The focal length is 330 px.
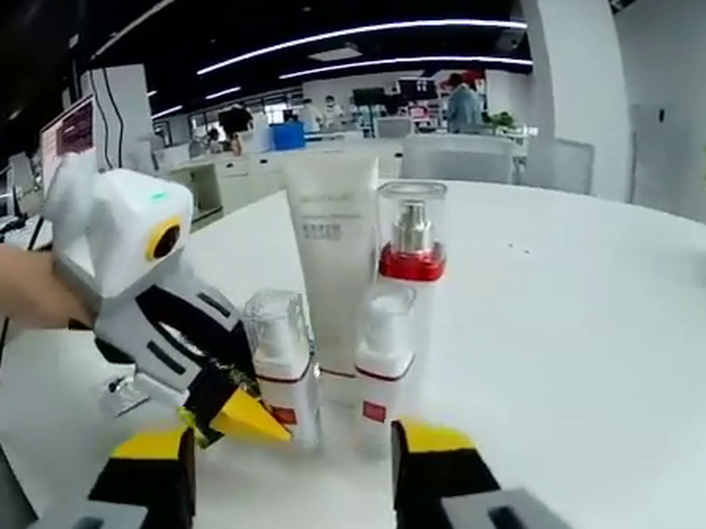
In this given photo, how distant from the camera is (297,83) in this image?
16.985ft

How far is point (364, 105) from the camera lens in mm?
4755

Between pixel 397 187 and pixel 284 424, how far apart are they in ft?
0.508

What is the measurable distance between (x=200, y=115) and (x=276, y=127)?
10.572 ft

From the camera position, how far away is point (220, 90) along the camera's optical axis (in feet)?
16.045

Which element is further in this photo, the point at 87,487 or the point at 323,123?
the point at 323,123

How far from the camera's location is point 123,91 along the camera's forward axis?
3.305m

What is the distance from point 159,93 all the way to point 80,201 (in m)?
6.117

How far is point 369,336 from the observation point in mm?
164

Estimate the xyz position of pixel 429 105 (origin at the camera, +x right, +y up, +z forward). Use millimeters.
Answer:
(1190, 2299, 4372)

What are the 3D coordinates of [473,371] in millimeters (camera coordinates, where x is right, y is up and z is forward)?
(110, -92, 271)

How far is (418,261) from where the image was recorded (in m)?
0.180

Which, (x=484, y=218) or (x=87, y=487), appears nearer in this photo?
(x=87, y=487)

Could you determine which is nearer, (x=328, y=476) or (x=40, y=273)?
(x=40, y=273)

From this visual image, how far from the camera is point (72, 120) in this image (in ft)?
1.501

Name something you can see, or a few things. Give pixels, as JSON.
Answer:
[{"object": "counter", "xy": [611, 375]}]

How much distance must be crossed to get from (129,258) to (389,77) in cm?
603.5

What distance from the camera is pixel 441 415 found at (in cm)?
23.1
